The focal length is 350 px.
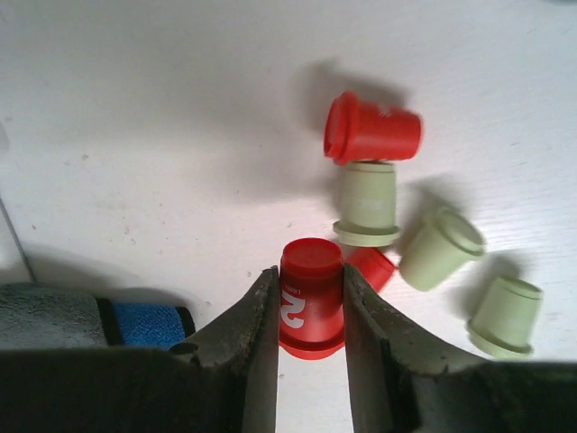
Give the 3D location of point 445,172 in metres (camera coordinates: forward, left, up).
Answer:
(0.199, -0.089, 0.026)

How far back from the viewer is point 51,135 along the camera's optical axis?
0.214 metres

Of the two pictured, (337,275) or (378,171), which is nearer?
(337,275)

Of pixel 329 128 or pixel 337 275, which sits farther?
pixel 329 128

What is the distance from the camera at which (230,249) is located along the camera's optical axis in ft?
0.762

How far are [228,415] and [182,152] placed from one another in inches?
6.80

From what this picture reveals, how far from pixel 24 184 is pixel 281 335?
0.670 ft

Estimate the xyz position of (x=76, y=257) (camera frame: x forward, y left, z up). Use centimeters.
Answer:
(24.7, 15.0, -2.8)

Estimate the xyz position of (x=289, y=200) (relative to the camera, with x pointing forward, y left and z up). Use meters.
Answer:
(0.215, -0.001, 0.010)

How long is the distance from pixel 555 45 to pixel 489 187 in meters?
0.074

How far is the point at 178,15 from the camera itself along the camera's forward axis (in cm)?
18.1

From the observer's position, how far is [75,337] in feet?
0.740

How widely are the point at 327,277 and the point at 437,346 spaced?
0.059m

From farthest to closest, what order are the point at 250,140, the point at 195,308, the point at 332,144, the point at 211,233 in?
the point at 195,308
the point at 211,233
the point at 250,140
the point at 332,144

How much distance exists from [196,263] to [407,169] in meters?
0.148

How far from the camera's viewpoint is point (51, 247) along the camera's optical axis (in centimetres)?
24.6

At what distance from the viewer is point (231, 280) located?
242mm

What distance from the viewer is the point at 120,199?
0.226 metres

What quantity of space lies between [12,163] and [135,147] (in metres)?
0.086

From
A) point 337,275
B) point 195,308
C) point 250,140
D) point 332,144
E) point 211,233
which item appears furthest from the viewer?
point 195,308

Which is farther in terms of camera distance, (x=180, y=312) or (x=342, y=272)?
(x=180, y=312)

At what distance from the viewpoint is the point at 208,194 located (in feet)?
0.717

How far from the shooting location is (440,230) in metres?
0.182
